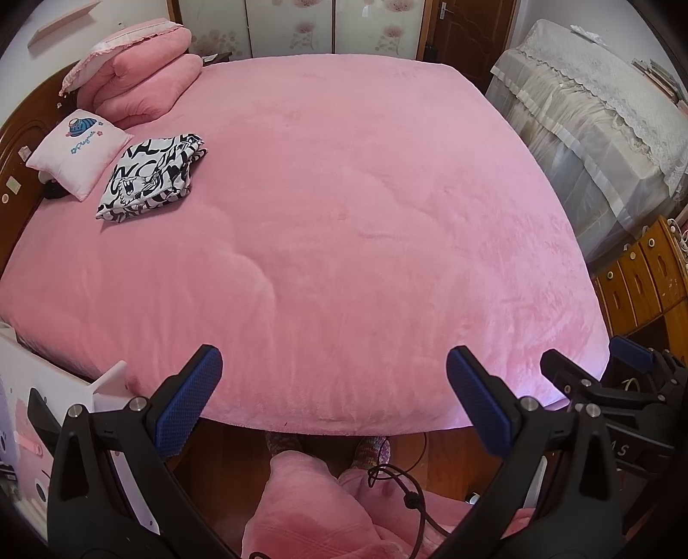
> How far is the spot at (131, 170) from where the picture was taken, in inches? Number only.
24.0
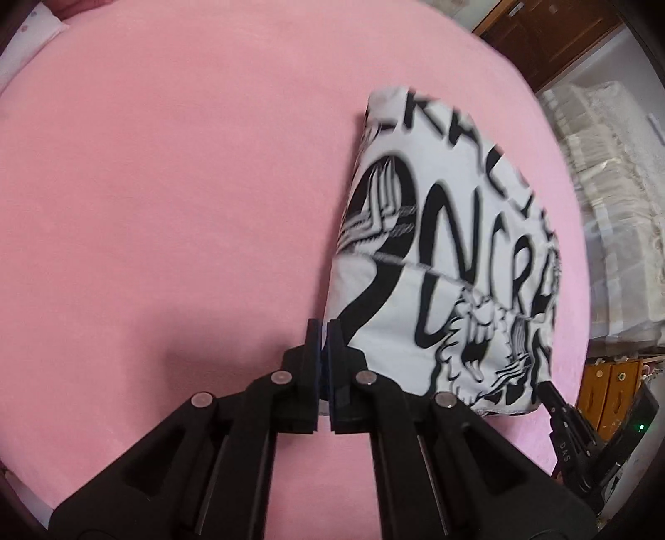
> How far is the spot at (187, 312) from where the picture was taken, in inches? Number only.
7.8
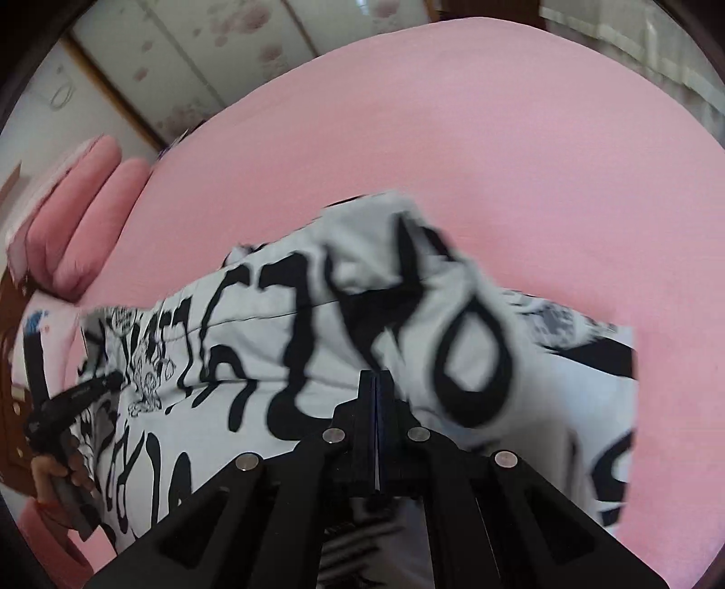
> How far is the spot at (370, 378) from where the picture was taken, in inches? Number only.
4.4
